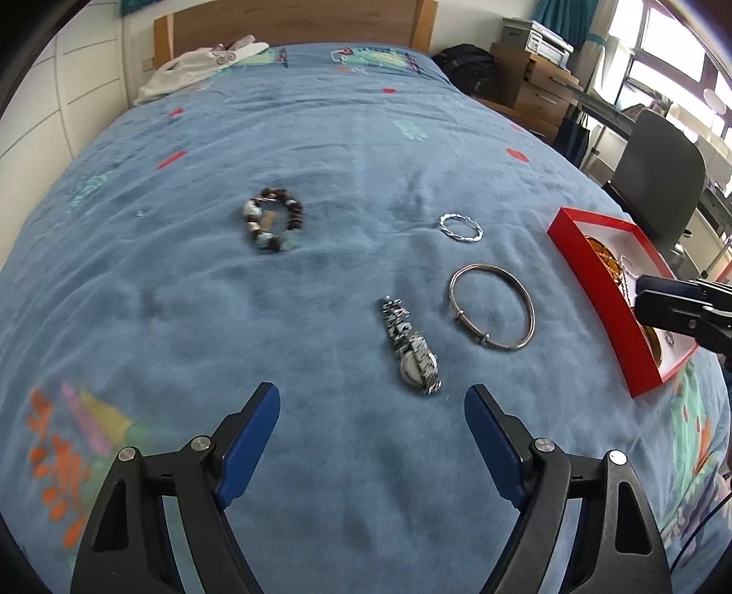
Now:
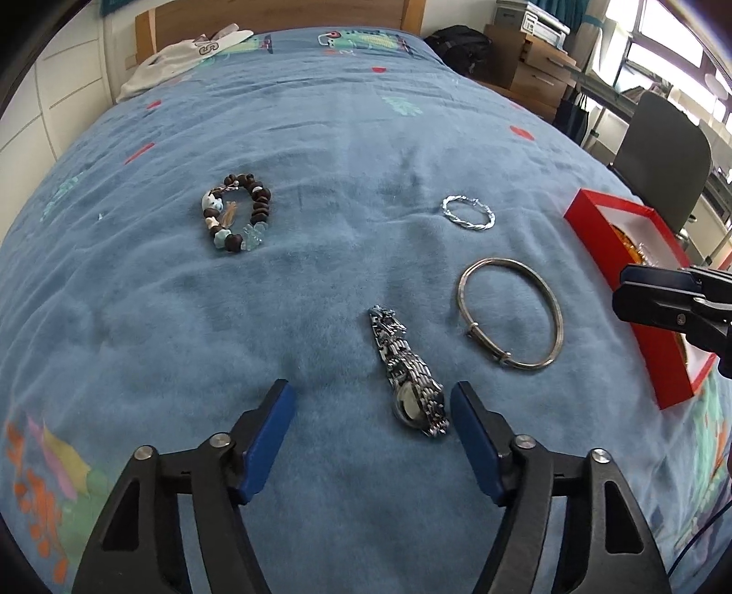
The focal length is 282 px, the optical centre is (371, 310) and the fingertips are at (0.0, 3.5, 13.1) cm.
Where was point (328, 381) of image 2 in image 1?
[349, 347]
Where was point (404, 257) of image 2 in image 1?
[409, 261]
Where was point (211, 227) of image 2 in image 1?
[253, 230]
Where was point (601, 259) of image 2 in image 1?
[577, 267]
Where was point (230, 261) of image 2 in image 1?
[271, 258]
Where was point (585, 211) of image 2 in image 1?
[564, 227]
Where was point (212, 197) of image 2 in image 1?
[252, 205]
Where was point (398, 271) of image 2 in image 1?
[404, 271]
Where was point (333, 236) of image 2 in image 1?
[354, 243]
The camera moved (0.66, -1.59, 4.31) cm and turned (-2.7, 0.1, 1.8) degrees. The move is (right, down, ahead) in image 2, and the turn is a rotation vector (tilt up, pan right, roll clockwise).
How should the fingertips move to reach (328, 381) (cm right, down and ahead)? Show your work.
Same point in image 1: (349, 347)
Lens distortion: small
Corrected for the turn = (349, 347) rotated by (2.7, -0.1, -1.8) degrees = (350, 334)
Disparity in y = 334 − 381 = -47 px
Pixels from centre = 334 − 310 = 24 px
Depth = (focal length × move down − pixels from centre × move ahead) ÷ disparity = (282 × (-1.59) − 24 × 4.31) ÷ (-47) = (-448.38 − 103.44) ÷ (-47) = -551.82 ÷ (-47) = 11.7 cm
Right of the camera = (x − centre x) × depth ÷ focal length = (328 − 371) × 11.7 ÷ 282 = -1.8 cm
Down from the camera = (y − centre y) × depth ÷ focal length = (381 − 310) × 11.7 ÷ 282 = 2.9 cm
Offset = (right, down, depth) − fingertips = (-1.8, 2.9, 11.7) − (0.0, 3.5, 13.1) = (-1.8, -0.6, -1.4) cm
Would closing now pinch that exact spot? yes
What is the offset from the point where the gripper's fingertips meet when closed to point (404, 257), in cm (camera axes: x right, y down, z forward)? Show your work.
Same point in image 1: (409, 261)
Lens distortion: small
Corrected for the turn = (409, 261) rotated by (2.7, -0.1, -1.8) degrees = (407, 246)
Disparity in y = 246 − 257 = -11 px
Pixels from centre = 246 − 310 = -64 px
Depth = (focal length × move down − pixels from centre × move ahead) ÷ disparity = (282 × (-1.59) − (-64) × 4.31) ÷ (-11) = (-448.38 − (-275.84)) ÷ (-11) = -172.54 ÷ (-11) = 15.7 cm
Right of the camera = (x − centre x) × depth ÷ focal length = (404 − 371) × 15.7 ÷ 282 = 1.8 cm
Down from the camera = (y − centre y) × depth ÷ focal length = (257 − 310) × 15.7 ÷ 282 = -3.0 cm
Offset = (right, down, depth) − fingertips = (1.8, -3.0, 15.7) − (0.0, 3.5, 13.1) = (1.8, -6.5, 2.6) cm
Would closing now pinch that exact spot? no
